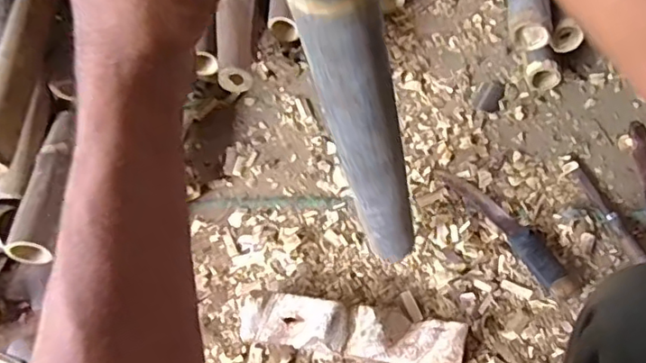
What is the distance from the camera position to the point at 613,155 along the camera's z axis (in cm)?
84.8

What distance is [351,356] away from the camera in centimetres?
75.3

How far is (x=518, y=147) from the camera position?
2.962ft

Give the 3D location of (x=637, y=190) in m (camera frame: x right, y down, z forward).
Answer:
(0.485, 0.011, 0.807)

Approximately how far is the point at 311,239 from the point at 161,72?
62.1cm

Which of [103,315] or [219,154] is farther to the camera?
[219,154]

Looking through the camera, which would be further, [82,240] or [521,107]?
[521,107]

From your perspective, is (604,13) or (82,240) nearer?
(82,240)

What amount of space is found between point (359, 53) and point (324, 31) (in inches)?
1.34

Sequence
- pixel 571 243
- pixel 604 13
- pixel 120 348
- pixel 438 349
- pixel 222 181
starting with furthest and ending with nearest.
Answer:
1. pixel 222 181
2. pixel 571 243
3. pixel 438 349
4. pixel 604 13
5. pixel 120 348

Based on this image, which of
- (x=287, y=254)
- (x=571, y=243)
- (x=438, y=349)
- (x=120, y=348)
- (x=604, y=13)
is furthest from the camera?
(x=287, y=254)

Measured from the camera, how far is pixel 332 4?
17.08 inches

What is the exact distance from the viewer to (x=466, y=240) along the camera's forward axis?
0.828m

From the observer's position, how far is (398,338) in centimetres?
75.1

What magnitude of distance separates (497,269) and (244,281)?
0.372m

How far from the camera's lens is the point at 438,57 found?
1041 mm

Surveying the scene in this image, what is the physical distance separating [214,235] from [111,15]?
2.199 feet

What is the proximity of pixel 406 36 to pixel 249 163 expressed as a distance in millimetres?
373

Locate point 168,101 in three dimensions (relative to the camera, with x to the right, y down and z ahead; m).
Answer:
(-0.067, -0.035, 0.289)

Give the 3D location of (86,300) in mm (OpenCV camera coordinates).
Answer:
(-89, 48, 247)

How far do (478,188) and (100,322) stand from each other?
2.346ft

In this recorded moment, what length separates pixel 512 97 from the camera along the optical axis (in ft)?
3.142

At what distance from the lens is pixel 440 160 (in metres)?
0.920
